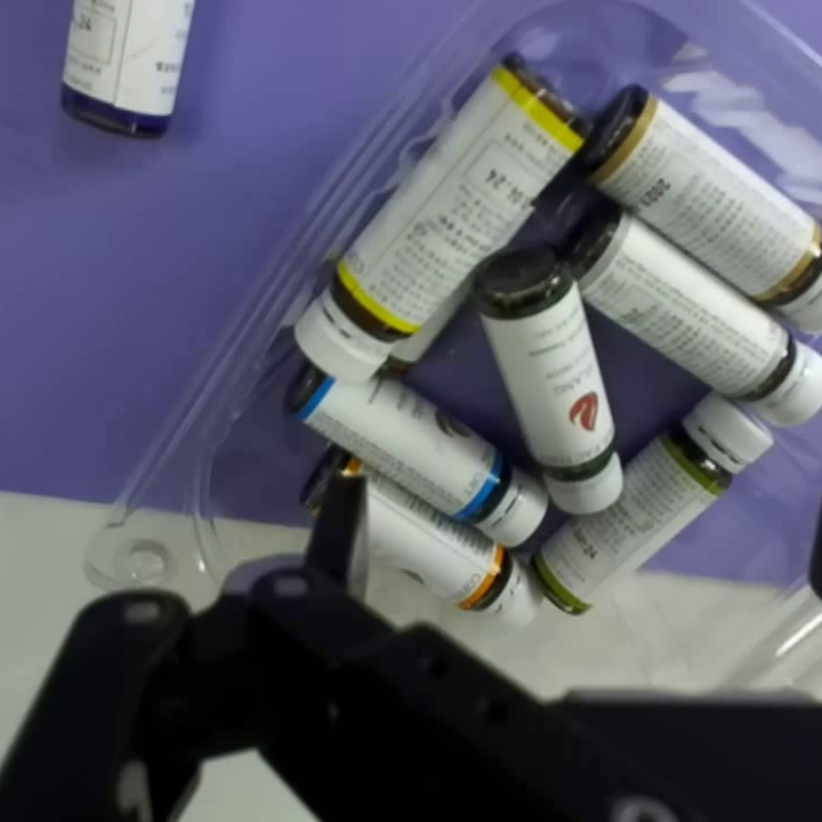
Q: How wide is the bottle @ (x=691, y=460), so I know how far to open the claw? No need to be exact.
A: I'd put it at 2 cm.
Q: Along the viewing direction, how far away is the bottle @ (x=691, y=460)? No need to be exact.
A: It's about 23 cm away.
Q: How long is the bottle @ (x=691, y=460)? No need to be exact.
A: Somewhere around 8 cm.
